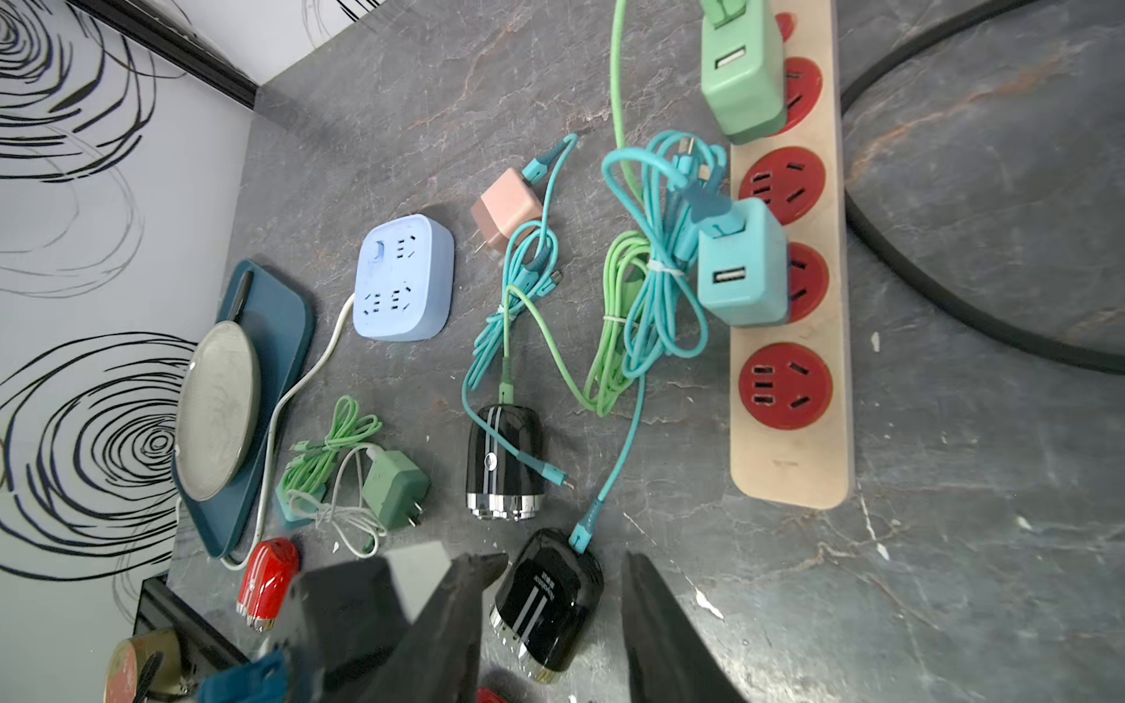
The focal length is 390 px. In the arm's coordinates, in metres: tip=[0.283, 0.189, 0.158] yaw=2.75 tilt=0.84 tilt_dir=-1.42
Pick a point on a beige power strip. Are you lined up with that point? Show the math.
Beige power strip: pixel (794, 467)
Spot straight below the gripper: (686, 501)
Error right in the image ≈ 0.054 m
Error up in the image ≈ 0.020 m
Image right, in the arm's axes = (cos(yaw), sin(yaw)) = (cos(2.75), sin(2.75)) = (-0.924, 0.382)
Image up, in the arm's axes = (-sin(yaw), cos(yaw)) = (-0.382, -0.924)
Move = error right × image right + error up × image up = 0.054 × (-0.924, 0.382) + 0.020 × (-0.382, -0.924) = (-0.058, 0.002) m
Target = tip + move = (0.283, 0.189) + (-0.058, 0.002) = (0.225, 0.191) m
Distance to move = √((-0.058)² + 0.002²) = 0.058 m
Lined up (within 0.02 m)? 0.058 ≥ 0.02, so no
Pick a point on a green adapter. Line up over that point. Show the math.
Green adapter: pixel (396, 484)
Spot straight below the gripper: (686, 501)
Error right in the image ≈ -0.211 m
Error up in the image ≈ 0.000 m
Image right, in the arm's axes = (cos(yaw), sin(yaw)) = (cos(2.75), sin(2.75)) = (-0.924, 0.382)
Image up, in the arm's axes = (-sin(yaw), cos(yaw)) = (-0.382, -0.924)
Move = error right × image right + error up × image up = -0.211 × (-0.924, 0.382) + 0.000 × (-0.382, -0.924) = (0.195, -0.081) m
Target = tip + move = (0.283, 0.189) + (0.195, -0.081) = (0.478, 0.108) m
Distance to move = √(0.195² + (-0.081)²) = 0.211 m
Lined up already (within 0.02 m)? 0.211 ≥ 0.02, so no
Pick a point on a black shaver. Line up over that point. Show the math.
Black shaver: pixel (501, 484)
Spot straight below the gripper: (686, 501)
Error right in the image ≈ -0.105 m
Error up in the image ≈ 0.005 m
Image right, in the arm's axes = (cos(yaw), sin(yaw)) = (cos(2.75), sin(2.75)) = (-0.924, 0.382)
Image up, in the arm's axes = (-sin(yaw), cos(yaw)) = (-0.382, -0.924)
Move = error right × image right + error up × image up = -0.105 × (-0.924, 0.382) + 0.005 × (-0.382, -0.924) = (0.095, -0.045) m
Target = tip + move = (0.283, 0.189) + (0.095, -0.045) = (0.378, 0.144) m
Distance to move = √(0.095² + (-0.045)²) = 0.105 m
Lined up already (within 0.02 m)? 0.105 ≥ 0.02, so no
